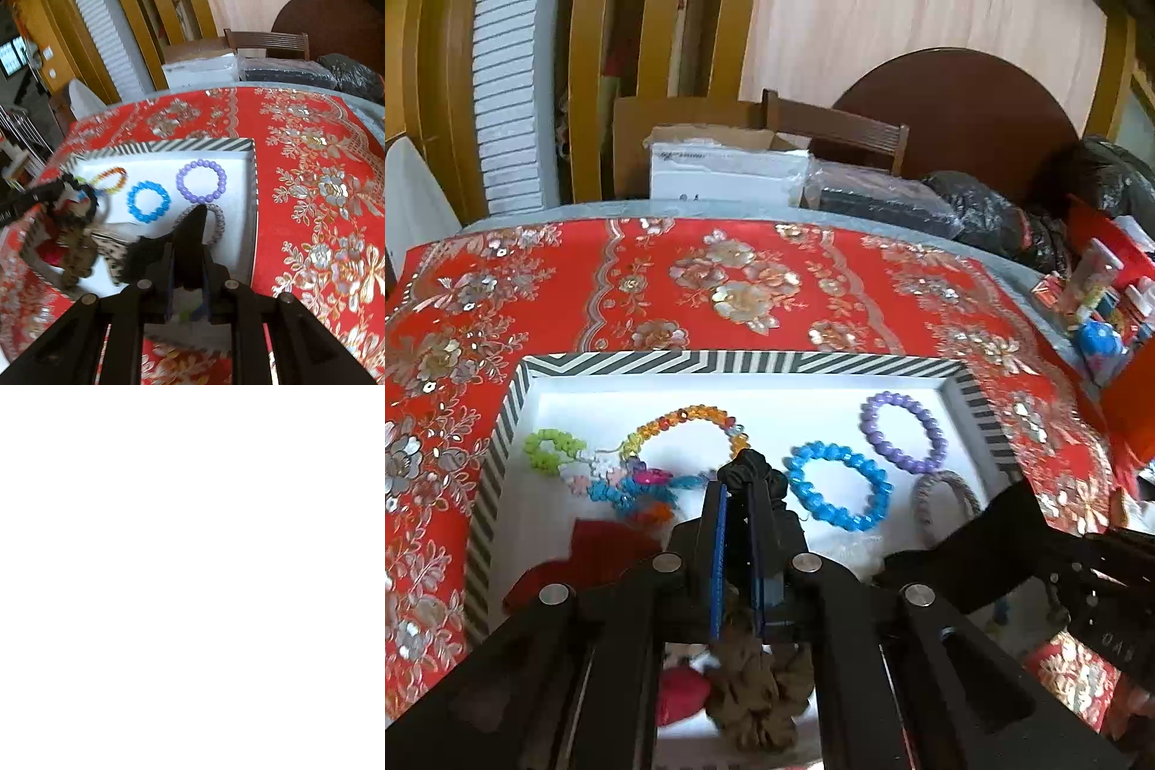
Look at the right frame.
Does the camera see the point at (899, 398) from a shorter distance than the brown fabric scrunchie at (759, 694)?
no
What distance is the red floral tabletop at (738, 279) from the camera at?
35.0cm
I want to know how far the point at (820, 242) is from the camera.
43.9cm
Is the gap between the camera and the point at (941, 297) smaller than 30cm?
no
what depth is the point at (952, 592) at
15.3cm
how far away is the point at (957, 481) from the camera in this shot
23.6cm
